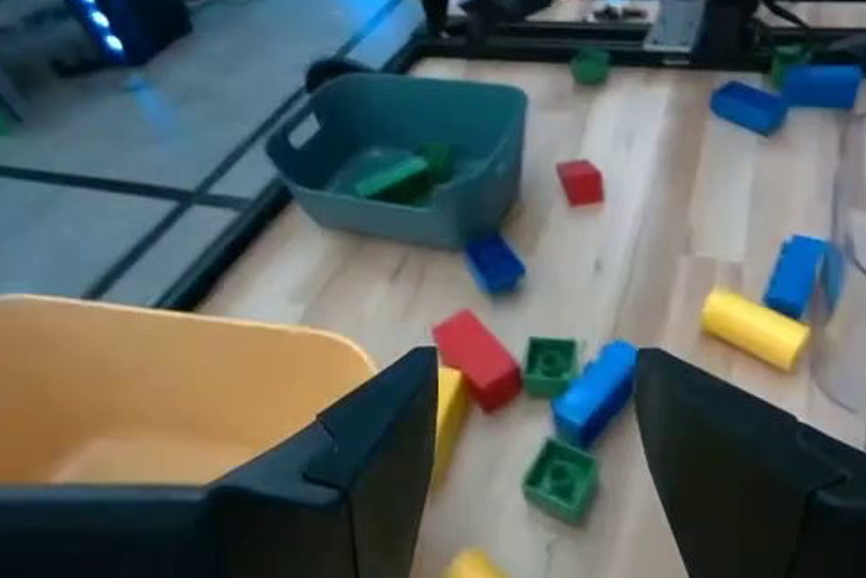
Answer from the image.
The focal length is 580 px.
**If the small yellow block at pixel (451, 382) were turned to face away from the yellow cylinder block at pixel (738, 319), which way would it face in the image, right or left?**
left

**If the robot pushed the small yellow block at pixel (451, 382) sideways toward the yellow cylinder block at pixel (738, 319), would it push to the left or right, as seen by the camera?**
right

